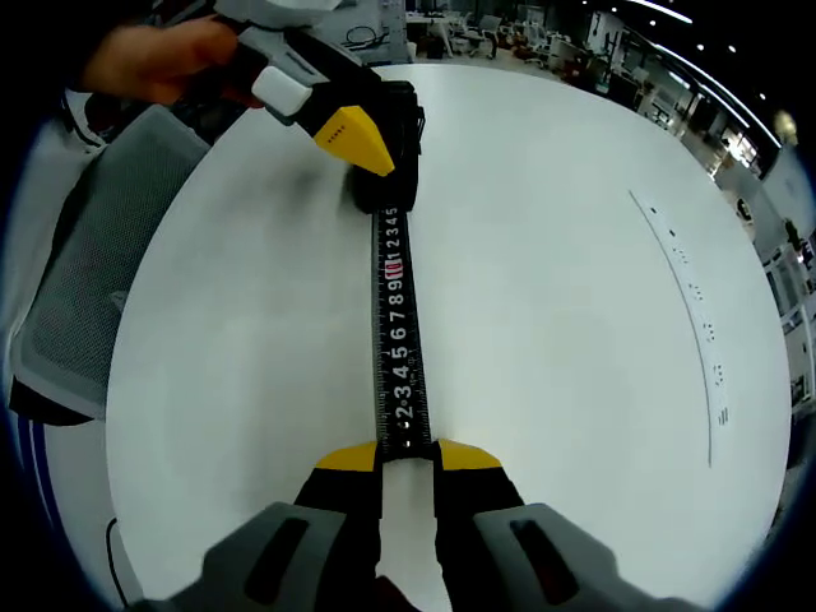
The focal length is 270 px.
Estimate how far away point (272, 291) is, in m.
0.162
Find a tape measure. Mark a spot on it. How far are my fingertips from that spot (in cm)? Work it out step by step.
Where the fingertips would meet: pixel (420, 438), depth ≈ 12.5 cm
Tape measure: pixel (403, 427), depth ≈ 11.2 cm
Ahead = object depth - fingertip depth = 11.2 - 12.5 = -1.3 cm
Right of the fingertips ≈ -0.8 cm
Down from the fingertips ≈ -1.2 cm
Total distance = sqrt(ahead^2 + right^2 + down^2) = sqrt((-1.3)^2 + (-0.8)^2 + (-1.2)^2) = 1.9 cm
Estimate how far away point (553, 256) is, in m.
0.167
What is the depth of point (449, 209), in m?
0.185
